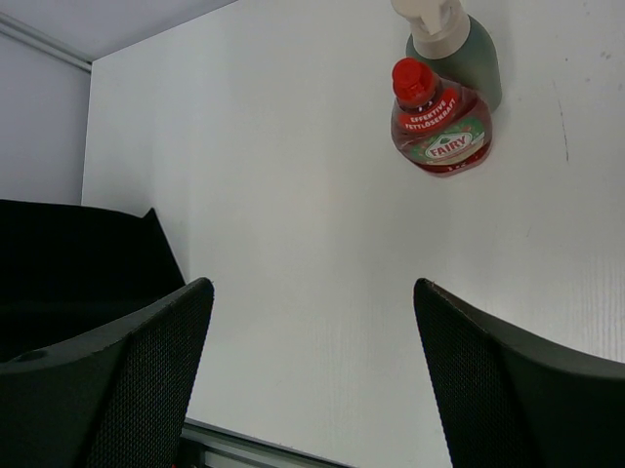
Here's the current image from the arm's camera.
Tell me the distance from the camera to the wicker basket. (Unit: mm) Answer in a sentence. I don't see any wicker basket in this image.
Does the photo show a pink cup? No
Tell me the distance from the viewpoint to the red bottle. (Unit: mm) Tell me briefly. Somewhere near 335 mm.
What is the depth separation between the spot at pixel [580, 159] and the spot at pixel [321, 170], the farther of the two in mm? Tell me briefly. About 147 mm further away.
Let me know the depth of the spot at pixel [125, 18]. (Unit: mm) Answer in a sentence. The spot at pixel [125, 18] sits about 705 mm away.
